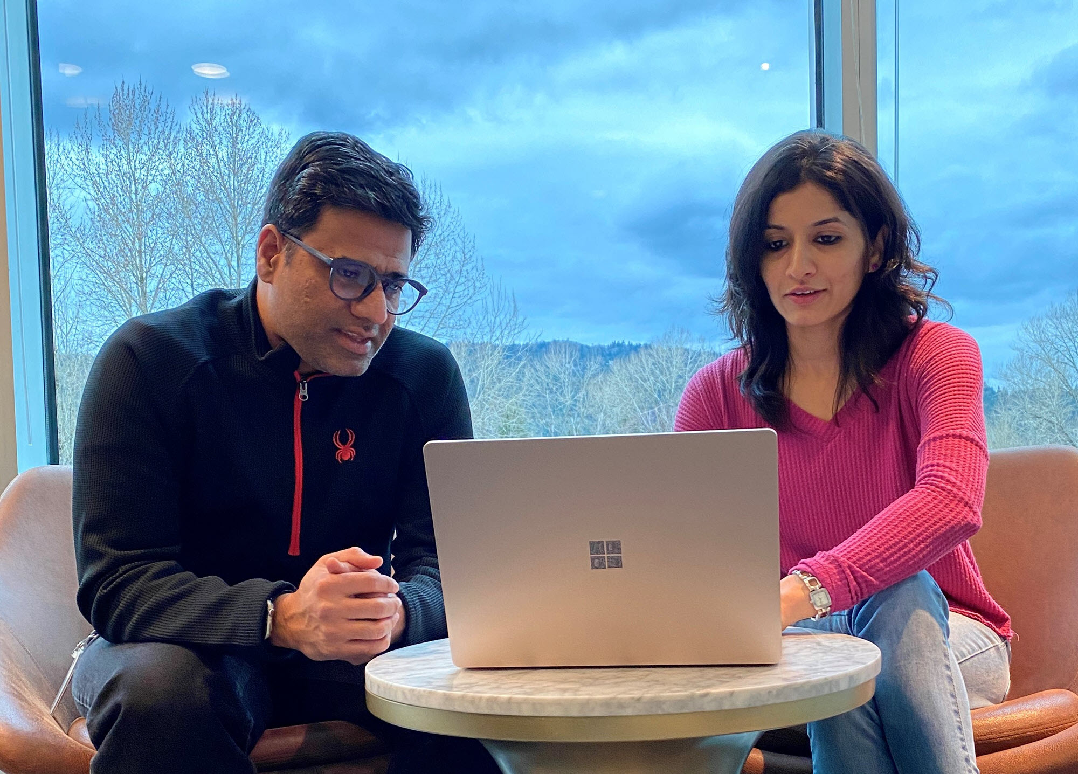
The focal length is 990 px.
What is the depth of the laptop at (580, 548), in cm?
103.9
